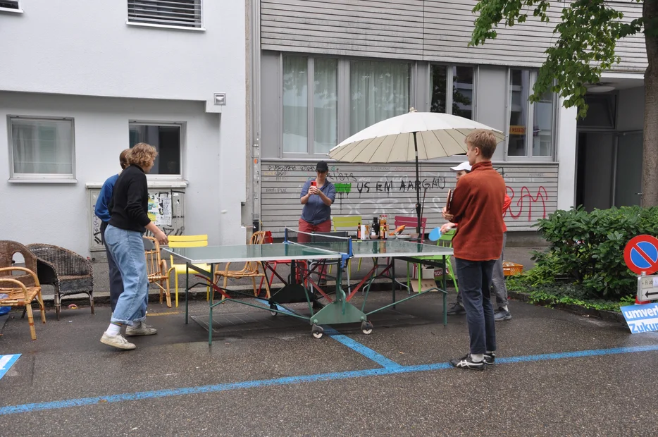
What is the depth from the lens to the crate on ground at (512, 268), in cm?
966.4
